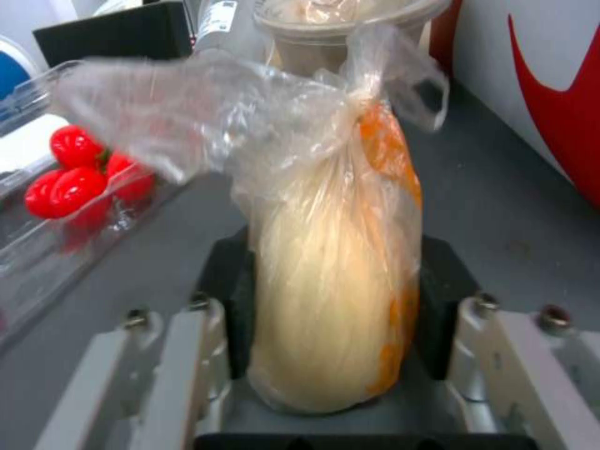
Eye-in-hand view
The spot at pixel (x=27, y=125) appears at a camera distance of 26 cm.
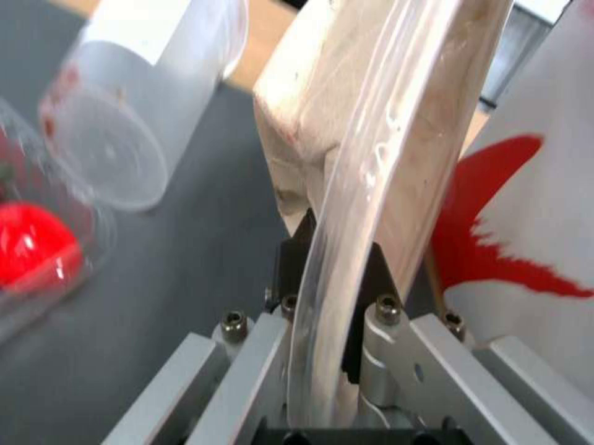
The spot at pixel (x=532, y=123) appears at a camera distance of 16 cm.
